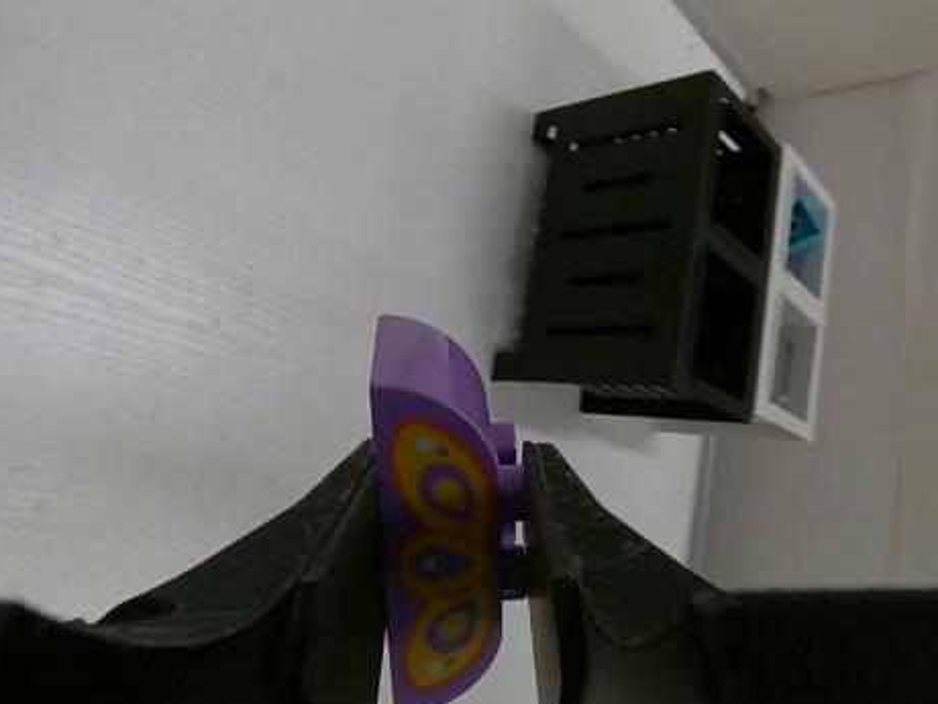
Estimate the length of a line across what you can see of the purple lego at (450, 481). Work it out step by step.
Actual size ≈ 6.2 cm
Endpoints: (439, 331), (466, 691)
Apparent size = √((466 - 439)² + (691 - 331)²) = 361 px
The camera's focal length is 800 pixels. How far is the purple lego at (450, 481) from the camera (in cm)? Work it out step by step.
Depth = focal length × actual size / apparent size = 800 × 6.2 / 361 = 13.7 cm
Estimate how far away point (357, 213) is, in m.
0.431
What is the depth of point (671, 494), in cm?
69.2
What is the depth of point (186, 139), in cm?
35.7
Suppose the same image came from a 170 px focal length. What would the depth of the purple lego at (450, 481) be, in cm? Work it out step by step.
Depth = focal length × actual size / apparent size = 170 × 6.2 / 361 = 2.9 cm
